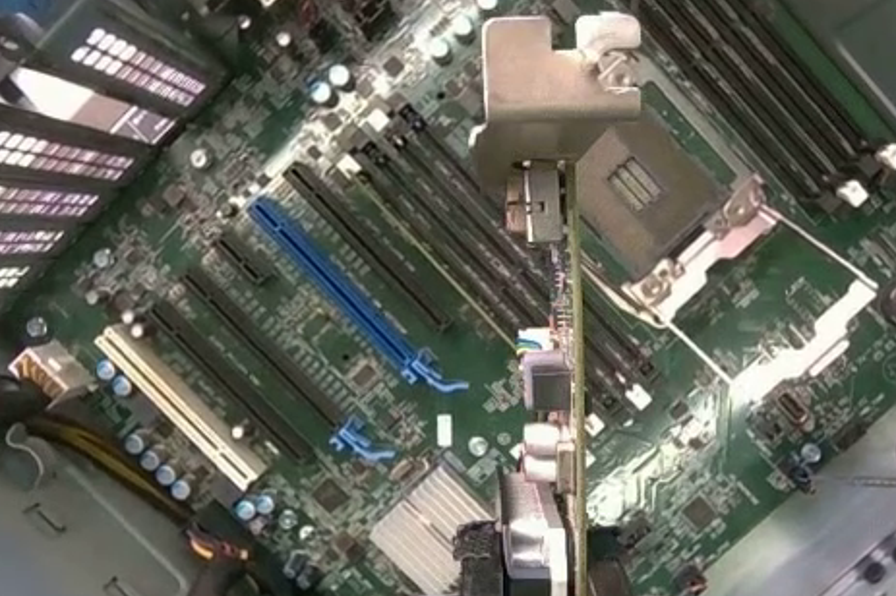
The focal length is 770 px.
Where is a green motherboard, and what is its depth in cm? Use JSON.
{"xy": [360, 155], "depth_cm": 30.4}
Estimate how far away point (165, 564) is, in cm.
30.2
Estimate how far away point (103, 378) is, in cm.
31.6
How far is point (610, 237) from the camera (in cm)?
30.8
